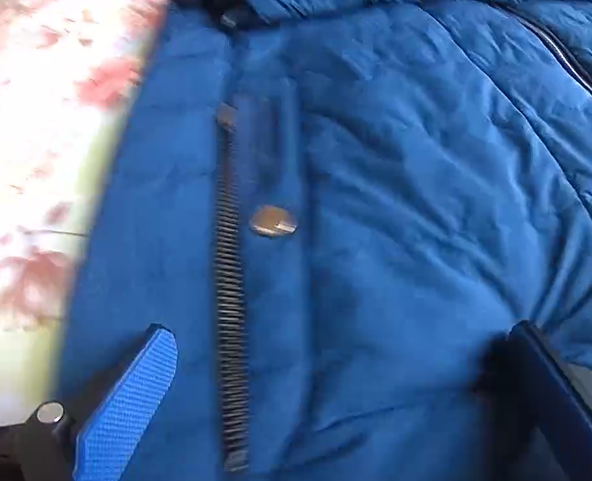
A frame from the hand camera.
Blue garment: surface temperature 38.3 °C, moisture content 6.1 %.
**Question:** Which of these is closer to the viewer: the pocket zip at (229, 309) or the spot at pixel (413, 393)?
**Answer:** the spot at pixel (413, 393)

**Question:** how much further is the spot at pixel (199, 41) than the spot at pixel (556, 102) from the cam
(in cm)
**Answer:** 8.1 centimetres

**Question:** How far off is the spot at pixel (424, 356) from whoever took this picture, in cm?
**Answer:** 9.9 centimetres

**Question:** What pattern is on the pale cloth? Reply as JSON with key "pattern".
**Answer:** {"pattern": "floral"}

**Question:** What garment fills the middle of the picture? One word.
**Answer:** Jacket

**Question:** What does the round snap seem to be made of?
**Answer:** Shiny metal

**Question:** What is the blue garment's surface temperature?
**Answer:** The blue garment's surface temperature is 38.3 °C.

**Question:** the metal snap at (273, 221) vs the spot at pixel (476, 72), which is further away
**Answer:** the spot at pixel (476, 72)

